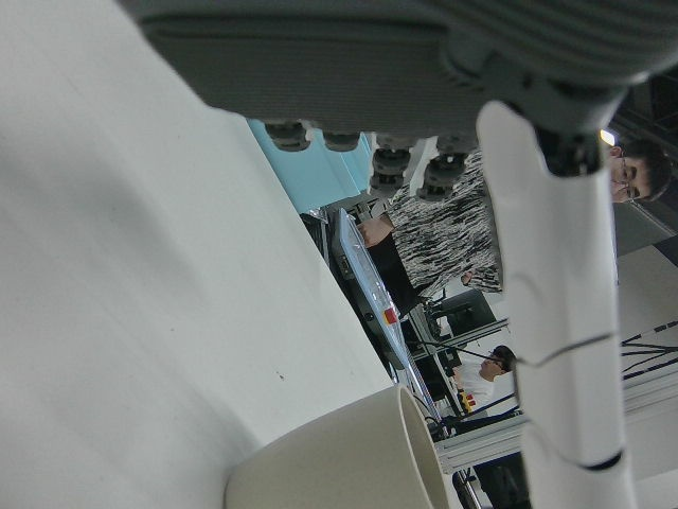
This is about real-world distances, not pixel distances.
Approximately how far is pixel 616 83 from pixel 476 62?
20 mm

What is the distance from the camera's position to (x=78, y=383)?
7.78 inches

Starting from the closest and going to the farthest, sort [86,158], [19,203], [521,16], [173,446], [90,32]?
[521,16]
[19,203]
[173,446]
[86,158]
[90,32]

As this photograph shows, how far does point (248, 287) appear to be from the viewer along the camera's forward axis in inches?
15.82

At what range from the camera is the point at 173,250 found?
0.310 m

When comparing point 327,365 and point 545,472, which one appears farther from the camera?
point 327,365

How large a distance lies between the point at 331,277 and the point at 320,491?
48.8 cm

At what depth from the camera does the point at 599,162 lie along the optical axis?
72 millimetres

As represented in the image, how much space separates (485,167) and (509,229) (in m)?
0.011

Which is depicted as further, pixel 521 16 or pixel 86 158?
pixel 86 158

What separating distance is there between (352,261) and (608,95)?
0.782 m

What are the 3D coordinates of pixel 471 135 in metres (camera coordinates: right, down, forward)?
(0.025, -0.022, 0.092)

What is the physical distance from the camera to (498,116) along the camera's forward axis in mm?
75

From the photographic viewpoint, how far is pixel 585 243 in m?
0.075

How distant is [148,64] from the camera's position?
1.274ft

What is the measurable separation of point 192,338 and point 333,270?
0.532 meters

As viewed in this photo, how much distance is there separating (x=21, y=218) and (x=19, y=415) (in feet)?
0.266

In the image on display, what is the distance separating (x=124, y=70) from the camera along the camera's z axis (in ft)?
1.127

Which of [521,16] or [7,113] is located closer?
[521,16]

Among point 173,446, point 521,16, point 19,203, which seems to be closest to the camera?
point 521,16

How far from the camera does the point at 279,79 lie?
82 millimetres

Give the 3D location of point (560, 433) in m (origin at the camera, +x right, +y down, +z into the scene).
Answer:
(0.039, 0.032, 0.087)

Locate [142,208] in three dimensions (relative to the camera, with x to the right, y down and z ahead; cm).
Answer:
(-12.0, -2.7, 29.6)
